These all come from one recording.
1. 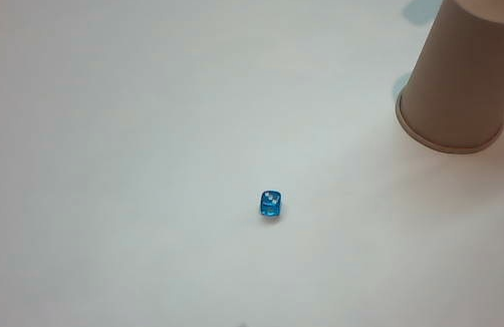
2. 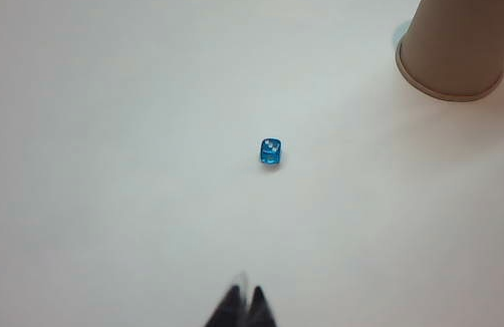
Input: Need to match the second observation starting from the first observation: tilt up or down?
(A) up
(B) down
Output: B
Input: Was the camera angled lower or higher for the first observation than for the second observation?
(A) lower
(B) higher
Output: B
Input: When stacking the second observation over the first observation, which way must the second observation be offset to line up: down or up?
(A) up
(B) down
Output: B
